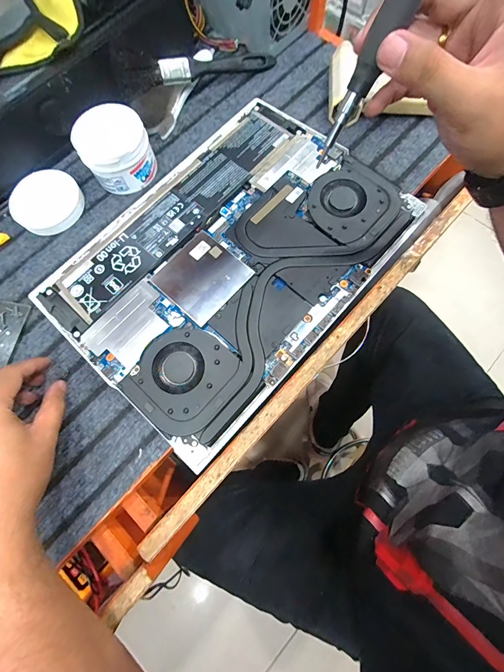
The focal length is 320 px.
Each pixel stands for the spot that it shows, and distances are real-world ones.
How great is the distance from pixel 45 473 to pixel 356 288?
31.5 cm

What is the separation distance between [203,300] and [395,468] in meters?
0.270

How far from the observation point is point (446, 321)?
104.8cm

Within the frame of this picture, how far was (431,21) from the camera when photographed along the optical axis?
0.678ft

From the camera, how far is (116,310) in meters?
0.316

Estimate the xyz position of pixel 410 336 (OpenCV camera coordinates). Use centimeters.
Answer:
(28.3, 0.1, 57.0)

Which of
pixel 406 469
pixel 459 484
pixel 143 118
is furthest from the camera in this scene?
pixel 143 118

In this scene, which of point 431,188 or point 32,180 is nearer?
point 32,180

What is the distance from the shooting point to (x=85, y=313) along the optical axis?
0.318m

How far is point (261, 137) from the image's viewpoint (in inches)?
14.52

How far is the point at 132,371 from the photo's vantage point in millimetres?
302

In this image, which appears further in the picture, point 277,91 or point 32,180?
point 277,91

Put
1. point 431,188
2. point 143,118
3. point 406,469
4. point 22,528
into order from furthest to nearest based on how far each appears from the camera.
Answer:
point 431,188 → point 143,118 → point 406,469 → point 22,528

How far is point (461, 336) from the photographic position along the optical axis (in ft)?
3.284

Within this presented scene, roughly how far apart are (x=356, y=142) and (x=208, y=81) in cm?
21.4

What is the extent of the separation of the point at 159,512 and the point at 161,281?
23.1cm

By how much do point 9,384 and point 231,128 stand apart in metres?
0.358

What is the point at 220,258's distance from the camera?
0.328 meters

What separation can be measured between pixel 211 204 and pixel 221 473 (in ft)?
0.908

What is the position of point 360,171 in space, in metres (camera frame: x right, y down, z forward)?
(0.118, -0.181, 0.349)

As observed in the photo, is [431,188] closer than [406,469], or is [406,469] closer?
[406,469]

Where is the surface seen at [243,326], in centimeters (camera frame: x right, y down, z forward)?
(-0.8, -1.0, 30.6)

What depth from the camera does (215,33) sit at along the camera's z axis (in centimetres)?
45.1
